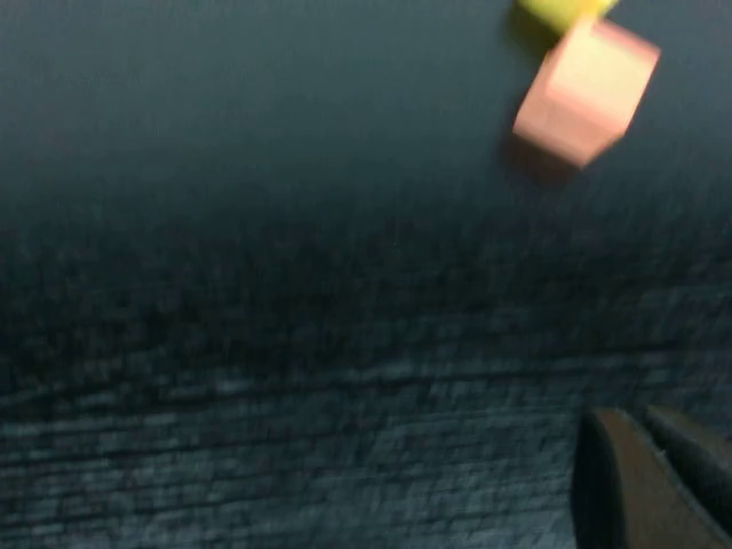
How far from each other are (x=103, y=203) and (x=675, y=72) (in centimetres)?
25.5

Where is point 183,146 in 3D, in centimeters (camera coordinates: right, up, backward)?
(-7.3, 5.6, -28.4)

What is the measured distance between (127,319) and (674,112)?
0.25 meters

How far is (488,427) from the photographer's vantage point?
288 millimetres

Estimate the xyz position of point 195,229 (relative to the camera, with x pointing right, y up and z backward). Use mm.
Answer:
(-68, 22, -281)

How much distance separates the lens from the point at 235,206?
0.932ft

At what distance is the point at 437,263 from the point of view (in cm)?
29.2

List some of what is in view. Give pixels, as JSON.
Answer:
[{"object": "orange-pink cube", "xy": [585, 90]}]

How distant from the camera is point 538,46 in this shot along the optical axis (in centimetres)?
30.7

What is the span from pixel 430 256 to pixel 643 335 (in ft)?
0.32

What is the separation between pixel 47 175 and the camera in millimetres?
277

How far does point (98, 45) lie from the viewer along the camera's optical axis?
0.942ft

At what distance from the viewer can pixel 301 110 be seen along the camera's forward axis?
0.957 feet

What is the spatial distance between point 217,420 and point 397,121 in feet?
0.47

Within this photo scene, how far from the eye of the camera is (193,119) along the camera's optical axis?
286 millimetres
